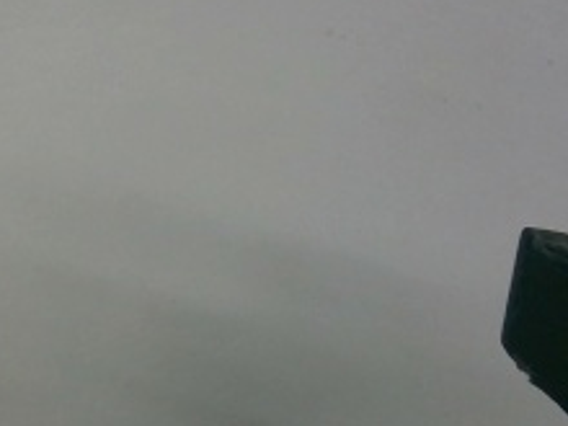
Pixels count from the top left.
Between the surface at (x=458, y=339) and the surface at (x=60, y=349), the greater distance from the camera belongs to the surface at (x=458, y=339).
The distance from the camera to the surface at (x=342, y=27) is 0.23 m.
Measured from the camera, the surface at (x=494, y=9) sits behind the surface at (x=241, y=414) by 0.10 m.
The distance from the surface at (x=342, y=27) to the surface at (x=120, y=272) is 0.14 m.
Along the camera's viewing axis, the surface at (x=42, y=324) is 0.15 m out.
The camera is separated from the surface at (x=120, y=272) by 0.16 m.
